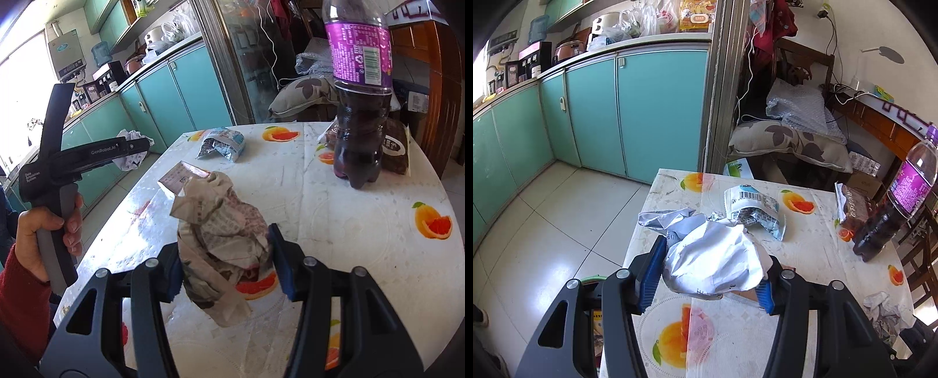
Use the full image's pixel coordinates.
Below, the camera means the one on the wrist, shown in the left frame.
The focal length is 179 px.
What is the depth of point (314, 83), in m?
0.485
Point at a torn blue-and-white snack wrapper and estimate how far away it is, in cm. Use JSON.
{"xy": [223, 142], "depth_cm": 28.8}
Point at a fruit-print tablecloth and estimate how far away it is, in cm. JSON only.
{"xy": [349, 218], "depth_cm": 15.1}
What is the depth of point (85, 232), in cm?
101.9
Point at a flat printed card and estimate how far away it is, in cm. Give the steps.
Position in the image: (180, 177)
Edge pixels: (161, 189), (197, 167)
Apparent span = sqrt((197 - 161)^2 + (189 - 167)^2) = 42 px
Physical span: about 6.3 cm
Distance = focal length * physical span / apparent span = 179 * 6.3 / 42 = 26.9 cm
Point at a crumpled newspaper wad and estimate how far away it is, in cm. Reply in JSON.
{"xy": [223, 229], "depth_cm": 9.1}
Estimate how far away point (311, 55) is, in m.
0.464
